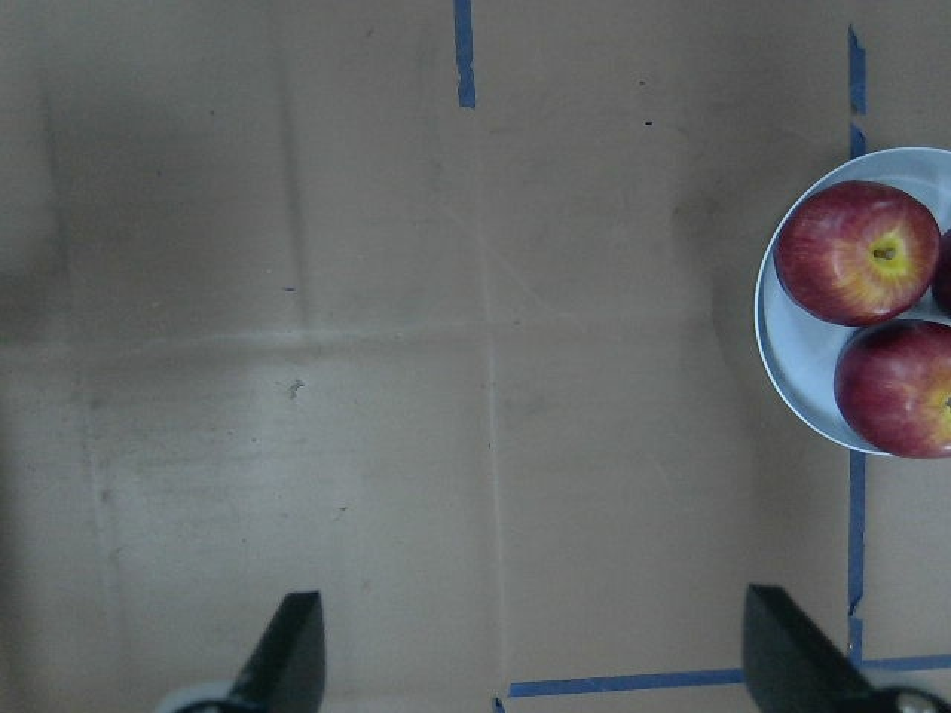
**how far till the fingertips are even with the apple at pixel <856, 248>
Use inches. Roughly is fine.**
8 in or so.

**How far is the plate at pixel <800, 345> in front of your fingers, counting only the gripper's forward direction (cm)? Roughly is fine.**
I'd say 27 cm.

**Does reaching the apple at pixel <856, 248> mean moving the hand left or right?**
The apple at pixel <856, 248>? right.

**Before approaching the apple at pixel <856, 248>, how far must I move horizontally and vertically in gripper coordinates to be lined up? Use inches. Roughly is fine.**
Move the gripper 7 in right and 4 in up.

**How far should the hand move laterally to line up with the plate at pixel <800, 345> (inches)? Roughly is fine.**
That's 7 in right.

